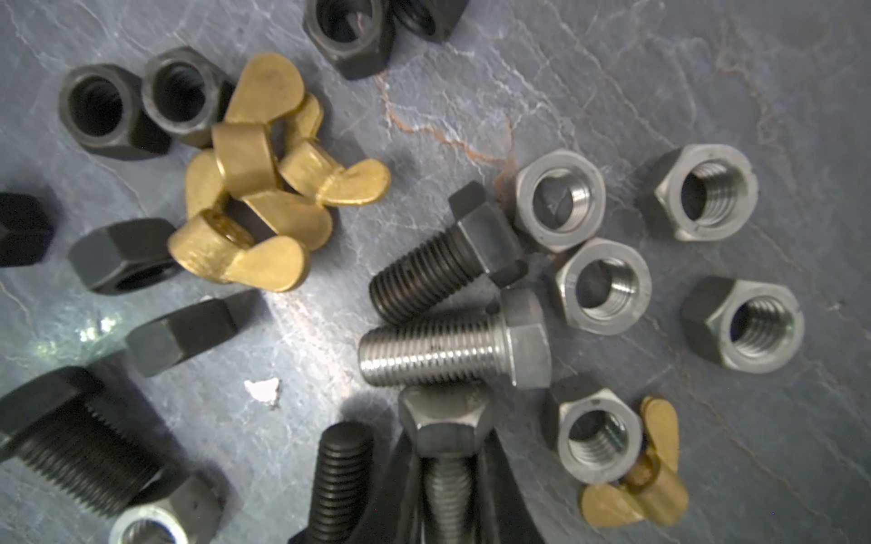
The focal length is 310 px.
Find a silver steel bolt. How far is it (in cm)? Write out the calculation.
Position in the image: (461, 348)
Opposite edges: (361, 338), (547, 338)
Span in the image = 547 − 361 = 186 px
Real span ≈ 4.8 cm
Distance = focal length × real span ÷ span in the image = 310 × 4.8 ÷ 186 = 8.0 cm
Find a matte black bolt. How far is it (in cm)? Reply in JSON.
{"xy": [89, 444], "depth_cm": 8.7}
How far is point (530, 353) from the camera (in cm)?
7.2
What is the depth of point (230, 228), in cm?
8.3
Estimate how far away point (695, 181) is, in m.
0.09
